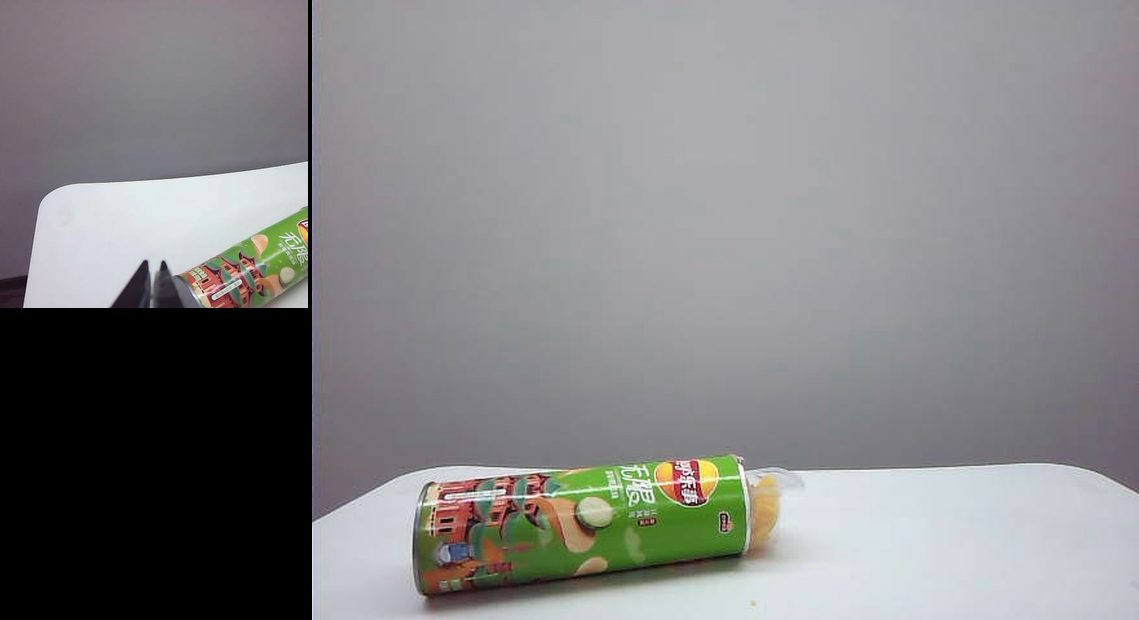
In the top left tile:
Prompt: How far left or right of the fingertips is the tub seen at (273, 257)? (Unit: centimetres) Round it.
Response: Right 10 cm.

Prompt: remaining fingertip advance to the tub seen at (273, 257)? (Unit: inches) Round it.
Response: Roughly 6 in.

